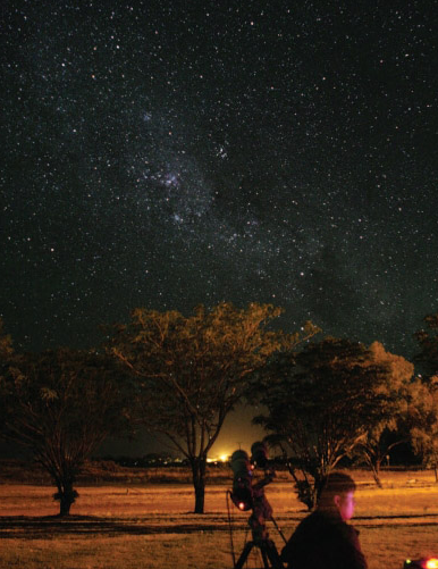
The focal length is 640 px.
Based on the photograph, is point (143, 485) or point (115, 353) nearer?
point (115, 353)

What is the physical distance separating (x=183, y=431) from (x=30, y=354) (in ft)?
24.6

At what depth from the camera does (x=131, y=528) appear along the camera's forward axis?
2120cm

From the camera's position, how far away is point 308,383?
26.0 metres

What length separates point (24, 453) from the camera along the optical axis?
3137cm

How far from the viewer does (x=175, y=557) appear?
14.4 metres

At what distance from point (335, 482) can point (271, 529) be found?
15.2 metres

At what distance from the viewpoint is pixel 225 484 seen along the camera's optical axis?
55044mm

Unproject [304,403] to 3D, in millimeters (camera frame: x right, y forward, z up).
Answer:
(3449, 25874, -4762)

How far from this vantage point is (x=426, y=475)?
63.2 meters

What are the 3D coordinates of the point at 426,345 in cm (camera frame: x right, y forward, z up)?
(702, 2150, -209)

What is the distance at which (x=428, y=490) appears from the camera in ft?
146

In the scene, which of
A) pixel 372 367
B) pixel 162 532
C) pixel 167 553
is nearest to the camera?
pixel 167 553

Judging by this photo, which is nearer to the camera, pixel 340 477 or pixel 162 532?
pixel 340 477

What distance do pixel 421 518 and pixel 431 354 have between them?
6.53 metres

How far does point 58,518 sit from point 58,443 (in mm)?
3208

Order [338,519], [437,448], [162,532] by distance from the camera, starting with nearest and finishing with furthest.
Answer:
[338,519] → [162,532] → [437,448]

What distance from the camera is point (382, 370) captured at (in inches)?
1030

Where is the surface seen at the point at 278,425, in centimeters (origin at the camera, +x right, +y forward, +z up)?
(247, 2669, -577)

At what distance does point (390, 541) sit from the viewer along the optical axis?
656 inches

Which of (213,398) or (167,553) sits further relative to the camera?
(213,398)

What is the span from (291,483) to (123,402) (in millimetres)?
31818

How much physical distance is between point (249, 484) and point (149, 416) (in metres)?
17.9
